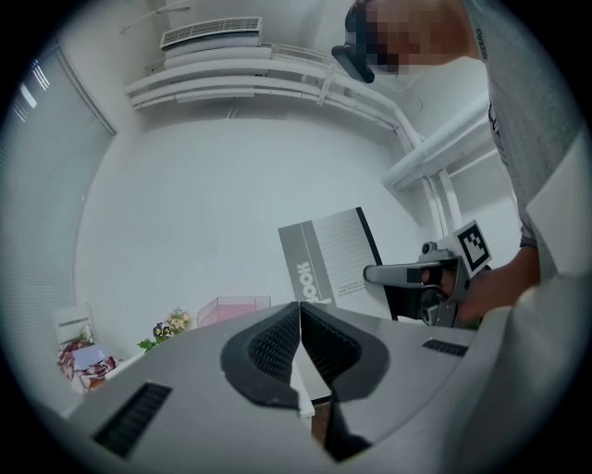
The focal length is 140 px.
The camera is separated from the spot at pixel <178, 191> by thirty-three inches.
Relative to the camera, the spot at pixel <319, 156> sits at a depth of forty-six inches.
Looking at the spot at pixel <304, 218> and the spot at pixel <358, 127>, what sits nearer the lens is the spot at pixel <304, 218>.
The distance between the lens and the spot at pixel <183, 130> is thirty-eight inches.
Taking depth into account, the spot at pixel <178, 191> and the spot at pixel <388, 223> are seventy inches apart.
